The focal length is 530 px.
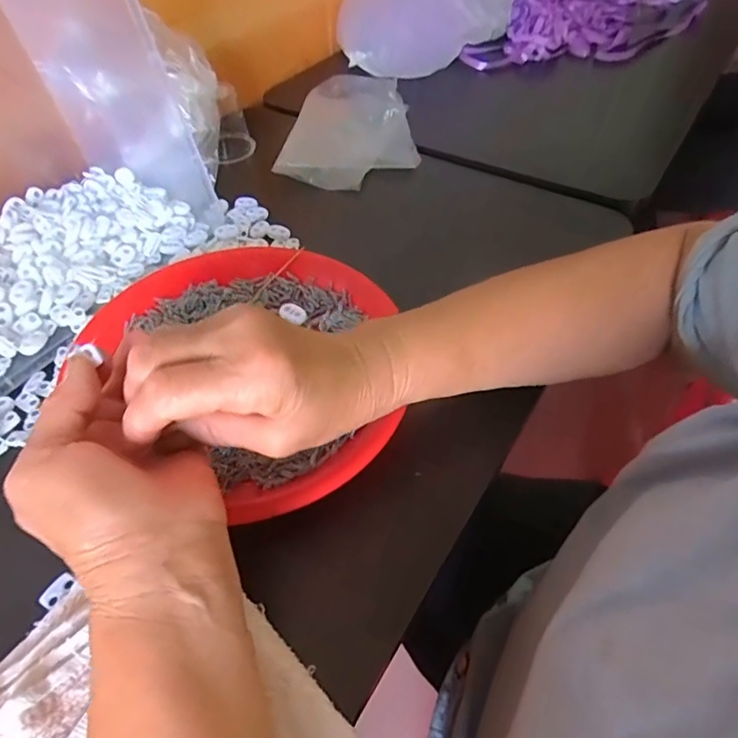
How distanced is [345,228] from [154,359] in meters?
0.394

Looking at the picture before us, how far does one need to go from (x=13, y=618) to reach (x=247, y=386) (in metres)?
0.187

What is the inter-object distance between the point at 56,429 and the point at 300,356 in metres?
0.112

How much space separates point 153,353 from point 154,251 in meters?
0.260

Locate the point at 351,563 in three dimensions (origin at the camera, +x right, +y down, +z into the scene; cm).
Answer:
(-1.1, 11.9, 32.3)

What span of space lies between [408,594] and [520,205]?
1.302 feet

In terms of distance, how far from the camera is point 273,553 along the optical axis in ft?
1.059

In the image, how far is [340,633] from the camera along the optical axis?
0.301m

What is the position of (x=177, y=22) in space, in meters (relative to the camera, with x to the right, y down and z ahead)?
(-0.247, -0.448, 0.679)

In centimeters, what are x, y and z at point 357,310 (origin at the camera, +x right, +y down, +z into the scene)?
(-0.9, -4.4, 39.9)

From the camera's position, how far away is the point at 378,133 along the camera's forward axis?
0.595 meters

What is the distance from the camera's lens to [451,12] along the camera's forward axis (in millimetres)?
684

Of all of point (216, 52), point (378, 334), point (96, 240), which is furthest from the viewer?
point (216, 52)

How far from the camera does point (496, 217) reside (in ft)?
1.804

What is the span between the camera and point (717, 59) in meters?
0.852

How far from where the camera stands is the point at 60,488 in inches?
8.25

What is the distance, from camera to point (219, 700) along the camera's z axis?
0.191 metres

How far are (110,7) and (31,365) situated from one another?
26.6 cm

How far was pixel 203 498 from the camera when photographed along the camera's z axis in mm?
239

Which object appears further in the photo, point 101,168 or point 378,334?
point 101,168

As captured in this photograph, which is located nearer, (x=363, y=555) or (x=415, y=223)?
(x=363, y=555)

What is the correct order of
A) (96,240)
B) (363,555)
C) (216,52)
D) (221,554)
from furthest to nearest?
(216,52) > (96,240) > (363,555) > (221,554)
